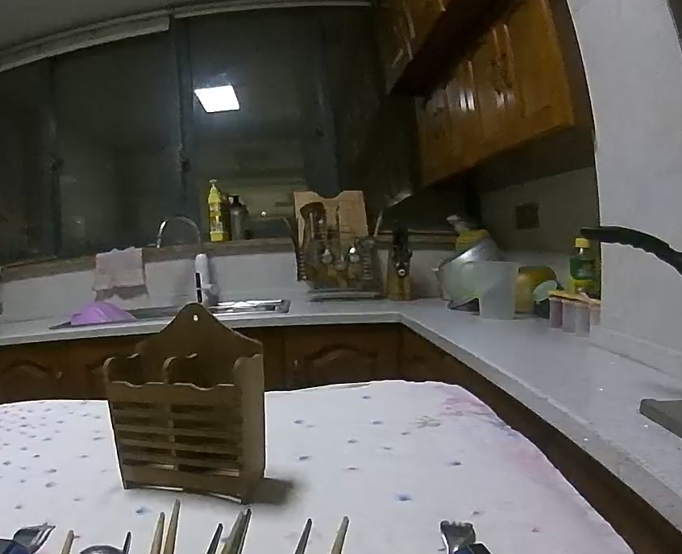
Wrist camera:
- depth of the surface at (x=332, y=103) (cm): 219.5
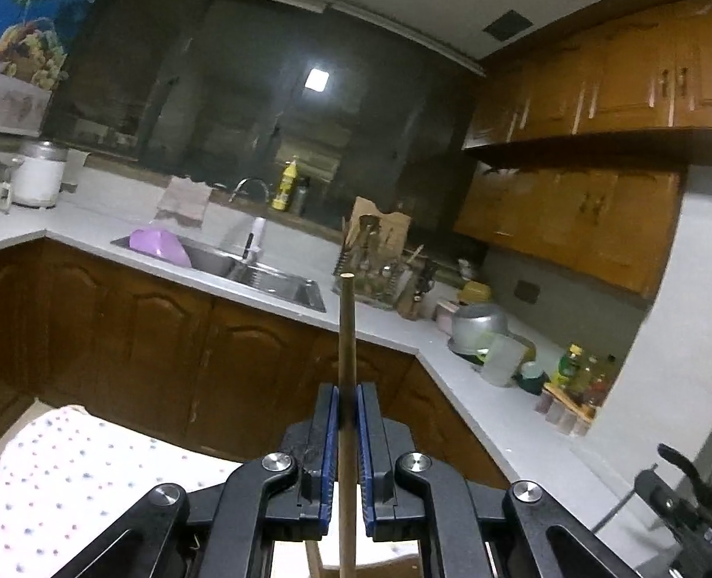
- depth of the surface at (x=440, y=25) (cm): 147.9
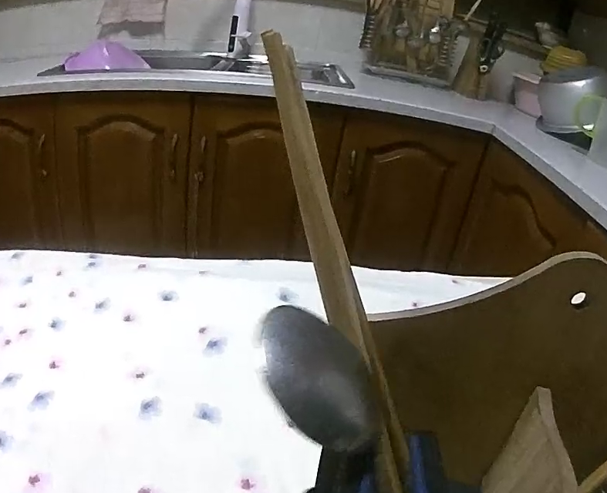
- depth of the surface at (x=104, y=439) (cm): 25.3
